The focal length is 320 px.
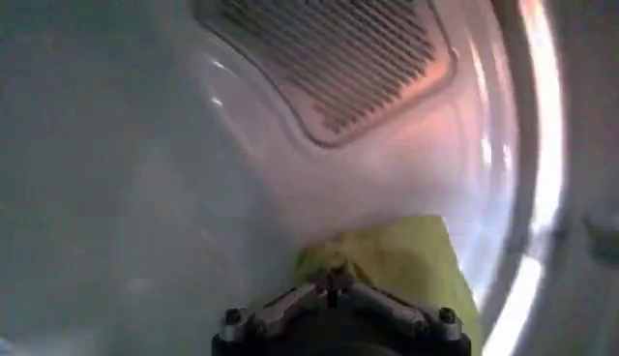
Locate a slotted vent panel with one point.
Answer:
[329, 57]

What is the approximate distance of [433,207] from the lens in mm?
241

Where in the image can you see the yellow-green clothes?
[411,256]

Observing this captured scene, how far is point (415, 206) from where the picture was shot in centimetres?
23.9
